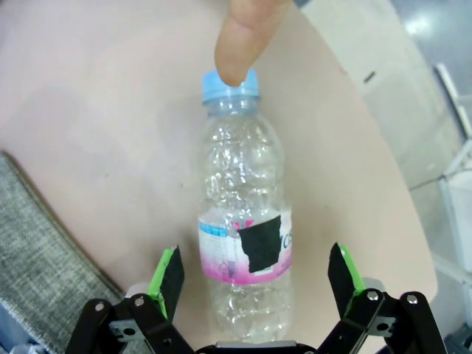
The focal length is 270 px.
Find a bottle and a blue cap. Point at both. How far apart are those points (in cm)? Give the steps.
Bottle: pixel (245, 223), depth ≈ 13.0 cm
Blue cap: pixel (215, 88), depth ≈ 13.5 cm
Difference across the image ≈ 6.9 cm
Depth difference = 13.5 - 13.0 = 0.5 cm
Straight-line distance = sqrt(difference across the image^2 + depth difference^2) = sqrt(6.9^2 + 0.5^2) = 6.9 cm
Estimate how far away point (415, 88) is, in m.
1.104
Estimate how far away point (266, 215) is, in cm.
13.3
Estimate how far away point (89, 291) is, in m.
0.152
